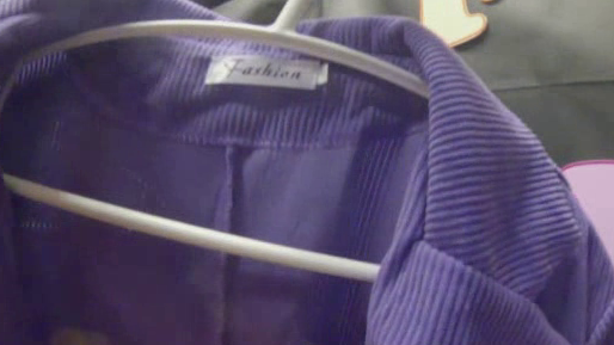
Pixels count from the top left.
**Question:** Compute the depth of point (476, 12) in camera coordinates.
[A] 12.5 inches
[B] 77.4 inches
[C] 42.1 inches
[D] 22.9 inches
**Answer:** D

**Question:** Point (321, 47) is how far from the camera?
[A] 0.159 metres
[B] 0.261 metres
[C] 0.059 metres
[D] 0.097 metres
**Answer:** A

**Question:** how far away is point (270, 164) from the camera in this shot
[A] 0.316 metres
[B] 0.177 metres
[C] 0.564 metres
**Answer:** B

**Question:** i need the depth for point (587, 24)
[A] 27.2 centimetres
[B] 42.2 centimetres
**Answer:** B

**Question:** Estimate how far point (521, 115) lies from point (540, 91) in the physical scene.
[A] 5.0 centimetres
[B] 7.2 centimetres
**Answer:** A

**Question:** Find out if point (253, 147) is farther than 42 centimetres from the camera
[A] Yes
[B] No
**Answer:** B

